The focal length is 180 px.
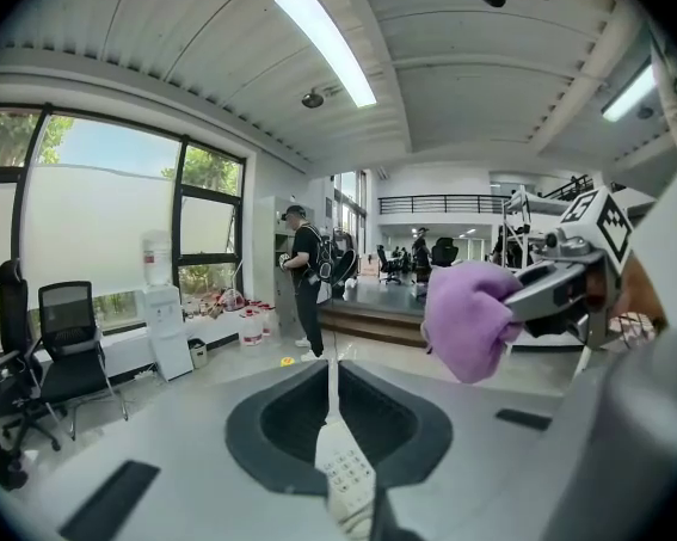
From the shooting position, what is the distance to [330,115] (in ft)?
6.075

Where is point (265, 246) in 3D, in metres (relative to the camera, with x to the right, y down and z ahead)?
(-0.930, -0.308, 2.173)

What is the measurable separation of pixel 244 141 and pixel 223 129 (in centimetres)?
33.5

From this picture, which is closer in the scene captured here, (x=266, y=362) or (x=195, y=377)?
(x=195, y=377)

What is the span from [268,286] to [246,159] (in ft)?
6.472

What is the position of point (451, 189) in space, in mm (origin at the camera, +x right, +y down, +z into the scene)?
(3832, -2725, 5200)

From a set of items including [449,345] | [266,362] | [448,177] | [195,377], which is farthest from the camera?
[448,177]

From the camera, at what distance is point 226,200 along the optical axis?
7.042 ft

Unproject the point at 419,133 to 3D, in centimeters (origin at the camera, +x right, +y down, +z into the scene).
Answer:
(117.5, -195.6, 207.6)

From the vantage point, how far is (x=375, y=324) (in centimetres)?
259.9

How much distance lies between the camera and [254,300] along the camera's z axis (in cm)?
231.9

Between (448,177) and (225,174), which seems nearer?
(225,174)

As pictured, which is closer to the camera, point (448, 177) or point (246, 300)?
point (246, 300)

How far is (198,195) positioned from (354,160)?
95.23 inches

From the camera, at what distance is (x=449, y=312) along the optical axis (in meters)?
0.159

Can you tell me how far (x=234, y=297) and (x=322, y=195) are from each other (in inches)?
113.11

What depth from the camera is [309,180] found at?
338.7 centimetres

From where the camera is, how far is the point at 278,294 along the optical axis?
7.209ft

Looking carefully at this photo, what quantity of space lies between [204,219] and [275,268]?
1163 mm

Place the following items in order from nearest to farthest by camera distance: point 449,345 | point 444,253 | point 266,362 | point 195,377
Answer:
1. point 449,345
2. point 195,377
3. point 266,362
4. point 444,253

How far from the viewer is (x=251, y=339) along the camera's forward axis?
172.5 centimetres

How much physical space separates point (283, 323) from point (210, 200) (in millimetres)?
1923

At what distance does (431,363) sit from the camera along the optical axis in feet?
5.646
